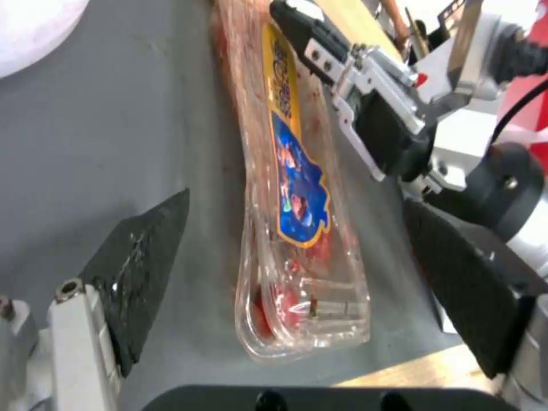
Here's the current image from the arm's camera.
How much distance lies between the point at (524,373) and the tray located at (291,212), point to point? Best guess: 10.4 cm.
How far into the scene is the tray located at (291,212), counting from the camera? Looks like 15.4 cm.
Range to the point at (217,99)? Around 19.7 cm.
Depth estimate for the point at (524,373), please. About 6.8 cm.
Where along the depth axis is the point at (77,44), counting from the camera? Depth: 13.8 cm.
